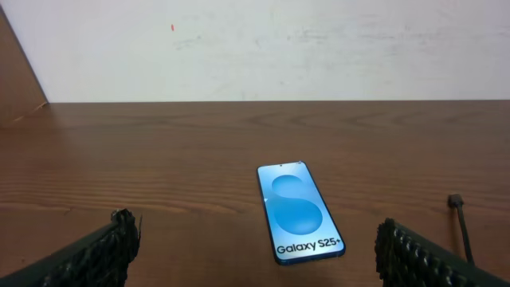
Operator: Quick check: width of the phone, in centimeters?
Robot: about 7.3 cm
